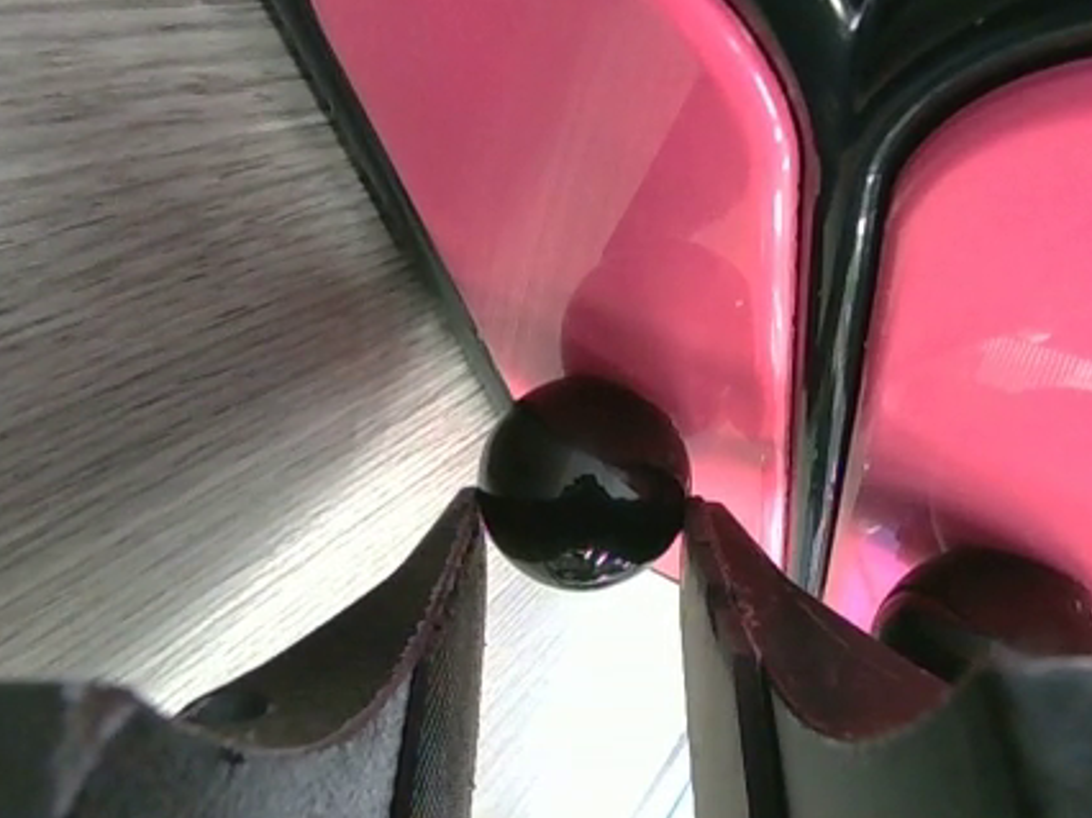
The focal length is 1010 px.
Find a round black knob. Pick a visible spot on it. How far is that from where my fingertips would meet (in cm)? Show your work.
Where the fingertips would meet: at (592, 508), depth ≈ 14.9 cm
Round black knob: at (588, 470), depth ≈ 13.5 cm
Ahead = object depth - fingertip depth = 13.5 - 14.9 = -1.4 cm
Right of the fingertips ≈ 0.0 cm
Down from the fingertips ≈ -0.7 cm
Straight-line distance = √(ahead² + right² + down²) = √((-1.4)² + 0.0² + (-0.7)²) = 1.6 cm
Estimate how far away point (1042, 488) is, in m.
0.11
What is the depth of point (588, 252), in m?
0.11
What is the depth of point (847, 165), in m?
0.08
